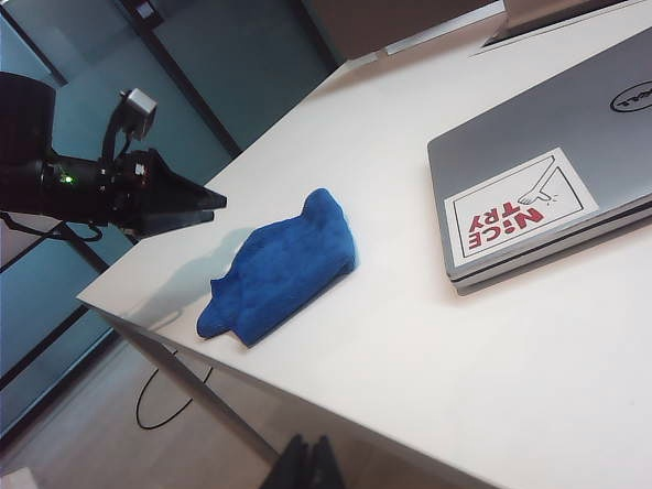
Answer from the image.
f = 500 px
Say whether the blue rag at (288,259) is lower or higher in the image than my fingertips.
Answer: Higher.
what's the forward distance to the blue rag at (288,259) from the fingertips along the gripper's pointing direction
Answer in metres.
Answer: 0.362 metres.
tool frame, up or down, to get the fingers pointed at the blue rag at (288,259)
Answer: Down.
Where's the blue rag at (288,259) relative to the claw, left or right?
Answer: Left.
